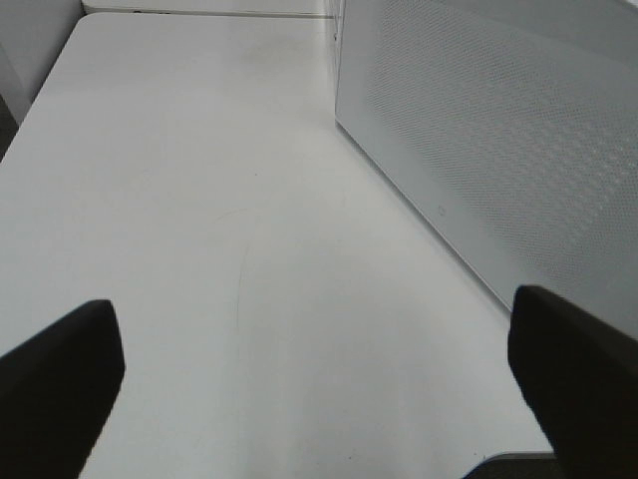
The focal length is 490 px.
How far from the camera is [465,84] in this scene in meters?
0.348

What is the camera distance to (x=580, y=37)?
0.856ft

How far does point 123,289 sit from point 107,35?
0.402m

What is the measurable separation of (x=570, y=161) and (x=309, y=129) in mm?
306

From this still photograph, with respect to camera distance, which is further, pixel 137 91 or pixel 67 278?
pixel 137 91

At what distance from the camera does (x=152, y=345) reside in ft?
1.238

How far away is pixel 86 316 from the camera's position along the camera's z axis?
0.106m

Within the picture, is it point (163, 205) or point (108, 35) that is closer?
point (163, 205)

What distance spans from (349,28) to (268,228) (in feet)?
0.645

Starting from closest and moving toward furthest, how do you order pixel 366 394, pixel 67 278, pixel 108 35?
pixel 366 394 → pixel 67 278 → pixel 108 35

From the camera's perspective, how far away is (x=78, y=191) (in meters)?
0.476

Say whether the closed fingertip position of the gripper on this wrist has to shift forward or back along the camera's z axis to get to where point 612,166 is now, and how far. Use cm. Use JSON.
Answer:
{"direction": "forward", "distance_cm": 15.0}

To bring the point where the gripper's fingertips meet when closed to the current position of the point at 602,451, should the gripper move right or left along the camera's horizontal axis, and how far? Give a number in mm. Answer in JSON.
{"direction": "right", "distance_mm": 51}

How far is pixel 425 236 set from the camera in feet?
1.497

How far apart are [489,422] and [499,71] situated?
0.789 ft

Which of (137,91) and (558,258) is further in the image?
(137,91)

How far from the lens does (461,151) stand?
0.377m

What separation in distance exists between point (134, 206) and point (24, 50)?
9.99 inches

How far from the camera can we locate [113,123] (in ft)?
1.773

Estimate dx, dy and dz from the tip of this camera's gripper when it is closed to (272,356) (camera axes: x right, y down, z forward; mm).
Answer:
(-34, 74, 255)

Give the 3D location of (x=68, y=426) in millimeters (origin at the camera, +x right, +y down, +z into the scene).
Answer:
(-49, 41, 98)

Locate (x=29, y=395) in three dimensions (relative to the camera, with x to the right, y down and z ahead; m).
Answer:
(-0.050, 0.031, 0.086)

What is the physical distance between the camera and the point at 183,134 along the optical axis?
53.4 cm

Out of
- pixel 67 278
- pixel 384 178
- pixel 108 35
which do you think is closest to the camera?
pixel 67 278

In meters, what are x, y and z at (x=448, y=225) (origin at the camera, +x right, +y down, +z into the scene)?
(0.114, 0.006, 0.428)

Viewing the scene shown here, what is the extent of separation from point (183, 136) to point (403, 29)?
10.35 inches

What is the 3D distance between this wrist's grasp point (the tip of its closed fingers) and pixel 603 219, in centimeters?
23.7
